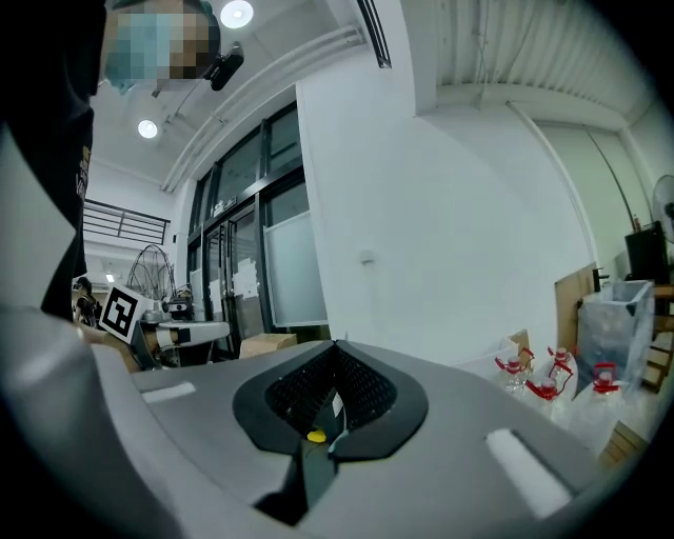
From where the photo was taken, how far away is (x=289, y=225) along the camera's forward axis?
5.911ft

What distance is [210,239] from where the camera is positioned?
2443 millimetres

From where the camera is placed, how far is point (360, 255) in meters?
1.108

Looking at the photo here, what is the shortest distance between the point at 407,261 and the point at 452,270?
0.971 ft

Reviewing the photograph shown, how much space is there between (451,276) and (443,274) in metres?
0.049

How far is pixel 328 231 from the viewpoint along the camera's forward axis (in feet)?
4.007

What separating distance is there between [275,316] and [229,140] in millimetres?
3720

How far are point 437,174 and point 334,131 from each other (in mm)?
1070

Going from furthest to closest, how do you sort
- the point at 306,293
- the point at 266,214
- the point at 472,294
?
1. the point at 266,214
2. the point at 306,293
3. the point at 472,294

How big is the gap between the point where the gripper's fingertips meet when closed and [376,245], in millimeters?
1017

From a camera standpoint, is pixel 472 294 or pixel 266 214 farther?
pixel 266 214

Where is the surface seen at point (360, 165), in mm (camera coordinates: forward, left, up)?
(1169, -185, 788)

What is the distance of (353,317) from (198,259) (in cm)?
331.1

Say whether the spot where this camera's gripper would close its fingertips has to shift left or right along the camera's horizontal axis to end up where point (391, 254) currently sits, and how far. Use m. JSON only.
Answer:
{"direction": "right", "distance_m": 0.363}

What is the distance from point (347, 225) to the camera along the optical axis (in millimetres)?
1168

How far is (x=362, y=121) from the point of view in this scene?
120.5 centimetres

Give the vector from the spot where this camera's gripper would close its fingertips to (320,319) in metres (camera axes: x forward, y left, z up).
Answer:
(1.430, 0.166, -0.517)

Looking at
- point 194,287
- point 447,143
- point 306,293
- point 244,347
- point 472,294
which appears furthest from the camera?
point 194,287

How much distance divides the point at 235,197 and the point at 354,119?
201.9 centimetres

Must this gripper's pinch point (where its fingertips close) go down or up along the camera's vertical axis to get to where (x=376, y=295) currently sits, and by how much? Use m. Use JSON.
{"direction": "down", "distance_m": 0.166}

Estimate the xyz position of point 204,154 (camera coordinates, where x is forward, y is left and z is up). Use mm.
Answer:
(2608, 3100, 2531)

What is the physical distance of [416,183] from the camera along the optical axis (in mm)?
999

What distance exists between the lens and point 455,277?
33.91 inches

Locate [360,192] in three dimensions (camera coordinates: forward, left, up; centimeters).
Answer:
(115.0, -17.4, 54.0)

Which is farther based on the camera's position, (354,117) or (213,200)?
(213,200)

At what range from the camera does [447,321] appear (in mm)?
850
